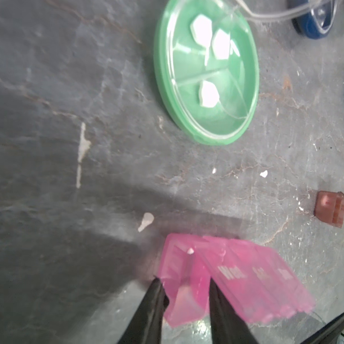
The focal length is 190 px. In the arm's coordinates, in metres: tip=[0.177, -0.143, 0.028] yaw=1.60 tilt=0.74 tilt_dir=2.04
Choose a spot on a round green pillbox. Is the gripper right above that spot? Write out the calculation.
Round green pillbox: at (206, 73)
Spot straight below the gripper: (165, 264)
Error right in the picture ~ 0.031 m
Error up in the picture ~ 0.099 m
Picture right, in the arm's axes = (cos(yaw), sin(yaw)) = (cos(1.60), sin(1.60)) = (-0.029, 1.000)
Picture up, in the arm's axes = (-sin(yaw), cos(yaw)) = (-1.000, -0.029)
Move = error right * picture right + error up * picture up = 0.031 * (-0.029, 1.000) + 0.099 * (-1.000, -0.029) = (-0.100, 0.028) m
Goal = tip + move = (0.177, -0.143) + (-0.100, 0.028) = (0.077, -0.115) m
Distance to move = sqrt((-0.100)**2 + 0.028**2) = 0.104 m
Lined up (within 0.02 m)? 0.104 >= 0.02, so no
